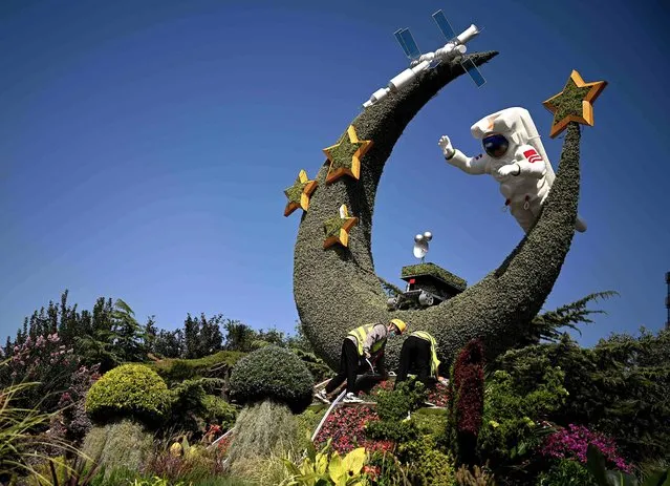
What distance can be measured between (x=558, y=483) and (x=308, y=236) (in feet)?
22.0

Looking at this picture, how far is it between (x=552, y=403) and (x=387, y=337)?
3.22 metres

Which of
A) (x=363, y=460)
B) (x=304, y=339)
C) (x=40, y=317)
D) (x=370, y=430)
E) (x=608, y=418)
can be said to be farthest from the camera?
(x=304, y=339)

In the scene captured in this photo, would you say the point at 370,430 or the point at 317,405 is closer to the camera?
the point at 370,430

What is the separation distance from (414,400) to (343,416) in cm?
145

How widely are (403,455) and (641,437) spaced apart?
4116 millimetres

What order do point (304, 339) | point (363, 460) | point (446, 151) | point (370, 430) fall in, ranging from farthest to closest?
point (304, 339), point (446, 151), point (370, 430), point (363, 460)

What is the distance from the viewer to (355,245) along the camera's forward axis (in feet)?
38.4

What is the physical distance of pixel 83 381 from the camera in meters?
11.2

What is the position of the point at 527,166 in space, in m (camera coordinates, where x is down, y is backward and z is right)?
(-1.17, -9.14, 2.95)

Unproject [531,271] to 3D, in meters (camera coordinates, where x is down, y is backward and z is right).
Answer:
(0.42, -8.80, 2.88)

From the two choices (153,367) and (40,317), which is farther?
(40,317)

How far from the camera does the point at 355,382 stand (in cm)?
912

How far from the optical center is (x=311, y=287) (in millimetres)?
11227

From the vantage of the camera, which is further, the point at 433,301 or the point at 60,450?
the point at 433,301

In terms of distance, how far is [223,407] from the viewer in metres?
10.1

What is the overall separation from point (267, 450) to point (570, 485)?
3.39 meters

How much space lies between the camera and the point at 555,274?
28.9ft

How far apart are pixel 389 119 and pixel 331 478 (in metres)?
8.50

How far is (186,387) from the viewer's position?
9.05 m

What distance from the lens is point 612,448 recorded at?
23.8ft

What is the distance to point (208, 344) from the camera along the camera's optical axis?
52.5 feet

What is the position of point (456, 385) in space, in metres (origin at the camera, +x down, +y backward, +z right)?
(1.48, -6.22, 1.26)
